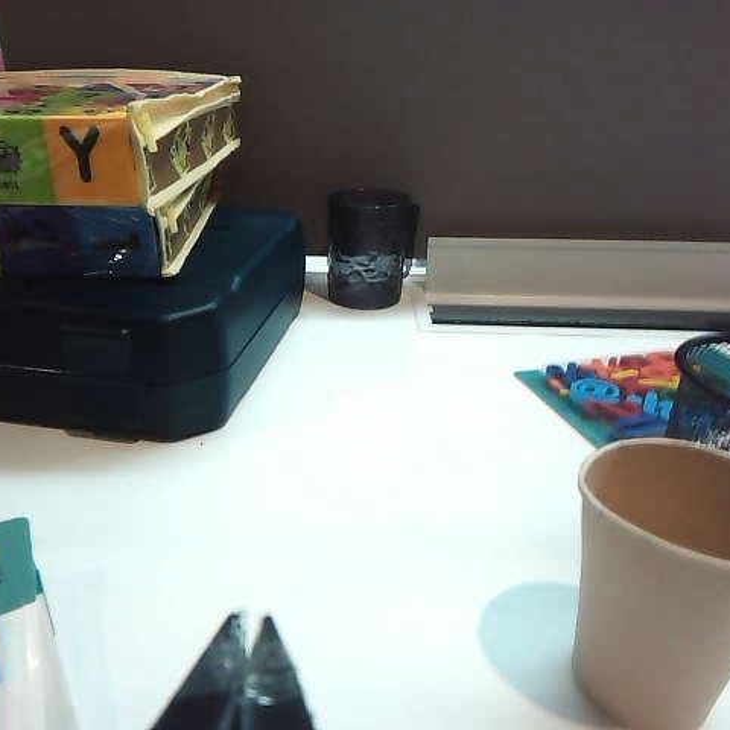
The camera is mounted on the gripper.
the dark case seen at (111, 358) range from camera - 16.5 inches
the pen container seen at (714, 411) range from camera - 12.3 inches
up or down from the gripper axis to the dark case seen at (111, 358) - Down
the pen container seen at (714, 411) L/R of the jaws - Right
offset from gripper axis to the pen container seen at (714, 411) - 7.4 inches right, 3.5 inches down
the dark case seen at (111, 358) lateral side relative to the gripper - Left
